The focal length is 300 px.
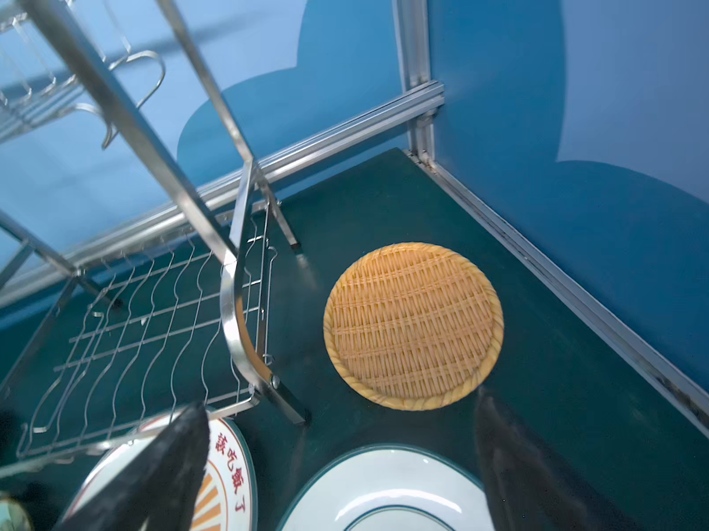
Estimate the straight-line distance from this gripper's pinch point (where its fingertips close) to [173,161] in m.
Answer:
0.169

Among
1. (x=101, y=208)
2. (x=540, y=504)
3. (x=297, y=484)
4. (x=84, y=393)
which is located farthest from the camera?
(x=101, y=208)

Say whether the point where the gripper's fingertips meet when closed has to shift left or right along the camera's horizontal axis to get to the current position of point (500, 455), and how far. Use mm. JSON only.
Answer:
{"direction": "right", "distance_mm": 47}

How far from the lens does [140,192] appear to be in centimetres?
45.0

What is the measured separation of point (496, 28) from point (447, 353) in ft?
1.072

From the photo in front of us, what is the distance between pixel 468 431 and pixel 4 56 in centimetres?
61.3

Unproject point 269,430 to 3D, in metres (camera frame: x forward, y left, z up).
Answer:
(0.297, 0.084, -0.149)

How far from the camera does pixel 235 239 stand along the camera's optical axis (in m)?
0.249

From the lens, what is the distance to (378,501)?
0.807 feet

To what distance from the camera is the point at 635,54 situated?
22.2 cm

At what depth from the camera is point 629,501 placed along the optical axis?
0.225m

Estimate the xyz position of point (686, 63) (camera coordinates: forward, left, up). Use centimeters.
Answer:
(20.0, -21.5, 12.4)

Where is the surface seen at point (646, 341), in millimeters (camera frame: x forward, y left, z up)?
(303, -269, -65)

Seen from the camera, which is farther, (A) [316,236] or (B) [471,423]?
(A) [316,236]

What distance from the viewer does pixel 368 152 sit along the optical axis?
0.525m

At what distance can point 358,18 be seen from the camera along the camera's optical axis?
0.406 meters

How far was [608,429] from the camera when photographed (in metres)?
0.249

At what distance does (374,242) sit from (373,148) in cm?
19.8

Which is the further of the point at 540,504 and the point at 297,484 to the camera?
the point at 297,484

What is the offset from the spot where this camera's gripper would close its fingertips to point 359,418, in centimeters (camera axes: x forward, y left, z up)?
(18.9, -1.1, -8.7)

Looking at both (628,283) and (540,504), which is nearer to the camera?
(540,504)

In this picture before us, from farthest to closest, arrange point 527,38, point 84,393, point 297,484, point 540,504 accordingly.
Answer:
point 84,393 > point 527,38 > point 297,484 > point 540,504

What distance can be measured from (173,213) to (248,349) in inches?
13.32

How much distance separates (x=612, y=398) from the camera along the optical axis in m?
0.260

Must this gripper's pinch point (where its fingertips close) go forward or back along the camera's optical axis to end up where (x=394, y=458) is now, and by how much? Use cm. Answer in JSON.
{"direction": "forward", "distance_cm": 15.4}

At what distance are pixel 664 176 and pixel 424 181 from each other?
10.48 inches

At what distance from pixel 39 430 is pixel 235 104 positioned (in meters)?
0.468
